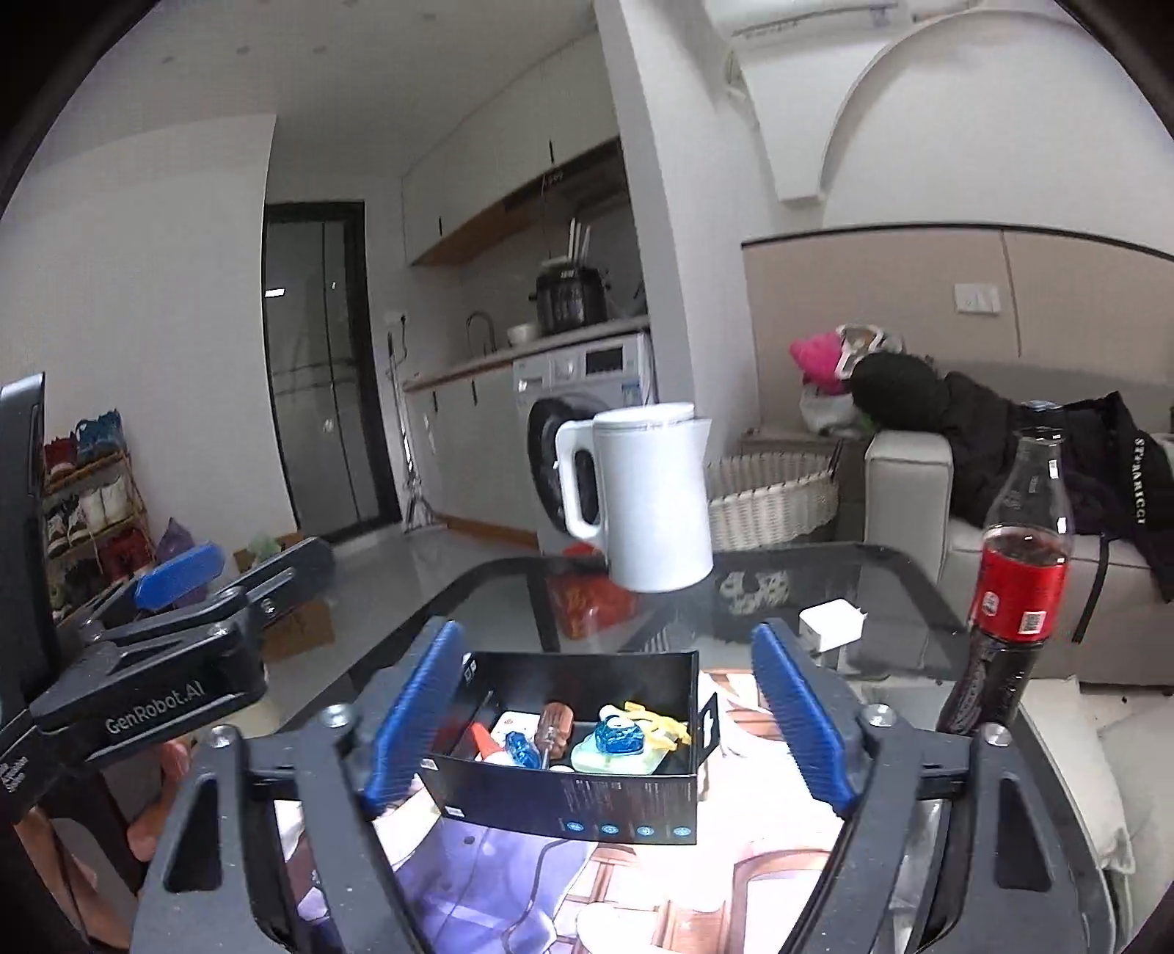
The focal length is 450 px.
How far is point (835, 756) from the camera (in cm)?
6.7
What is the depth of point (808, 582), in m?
0.525
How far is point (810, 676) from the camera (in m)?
0.089
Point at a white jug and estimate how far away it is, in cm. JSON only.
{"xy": [646, 452], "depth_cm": 52.8}
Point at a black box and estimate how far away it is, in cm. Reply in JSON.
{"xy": [625, 809], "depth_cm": 20.9}
